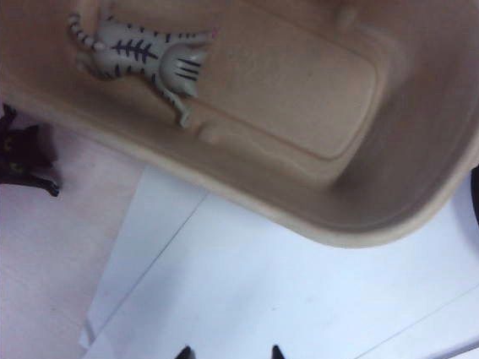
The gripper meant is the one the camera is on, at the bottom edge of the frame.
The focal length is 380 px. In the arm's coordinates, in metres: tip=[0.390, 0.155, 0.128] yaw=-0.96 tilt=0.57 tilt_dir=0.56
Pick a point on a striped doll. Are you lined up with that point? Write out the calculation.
Striped doll: pixel (144, 51)
Going straight down, the gripper lands at: (247, 282)
Gap right in the image ≈ -0.044 m
Gap up in the image ≈ 0.101 m
Image right, in the arm's axes = (cos(yaw), sin(yaw)) = (cos(-0.96), sin(-0.96)) = (0.574, -0.819)
Image up, in the arm's axes = (-sin(yaw), cos(yaw)) = (0.819, 0.574)
Move = gap right × image right + gap up × image up = -0.044 × (0.574, -0.819) + 0.101 × (0.819, 0.574) = (0.057, 0.094) m
Goal = tip + move = (0.390, 0.155) + (0.057, 0.094) = (0.447, 0.249) m
Distance to move = √(0.057² + 0.094²) = 0.110 m
Lined up (within 0.02 m)? 0.110 ≥ 0.02, so no
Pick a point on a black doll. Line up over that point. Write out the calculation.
Black doll: pixel (16, 151)
Going straight down, the gripper lands at: (247, 282)
Gap right in the image ≈ -0.102 m
Gap up in the image ≈ 0.058 m
Image right, in the arm's axes = (cos(yaw), sin(yaw)) = (cos(-0.96), sin(-0.96)) = (0.574, -0.819)
Image up, in the arm's axes = (-sin(yaw), cos(yaw)) = (0.819, 0.574)
Move = gap right × image right + gap up × image up = -0.102 × (0.574, -0.819) + 0.058 × (0.819, 0.574) = (-0.011, 0.117) m
Goal = tip + move = (0.390, 0.155) + (-0.011, 0.117) = (0.379, 0.272) m
Distance to move = √((-0.011)² + 0.117²) = 0.118 m
Lined up already (within 0.02 m)? 0.118 ≥ 0.02, so no
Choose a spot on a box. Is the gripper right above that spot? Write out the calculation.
Box: pixel (400, 228)
Going straight down, the gripper lands at: (247, 282)
Gap right in the image ≈ 0.054 m
Gap up in the image ≈ 0.030 m
Image right, in the arm's axes = (cos(yaw), sin(yaw)) = (cos(-0.96), sin(-0.96)) = (0.574, -0.819)
Image up, in the arm's axes = (-sin(yaw), cos(yaw)) = (0.819, 0.574)
Move = gap right × image right + gap up × image up = 0.054 × (0.574, -0.819) + 0.030 × (0.819, 0.574) = (0.056, -0.027) m
Goal = tip + move = (0.390, 0.155) + (0.056, -0.027) = (0.446, 0.128) m
Distance to move = √(0.056² + (-0.027)²) = 0.062 m
Lined up (within 0.02 m)? 0.062 ≥ 0.02, so no
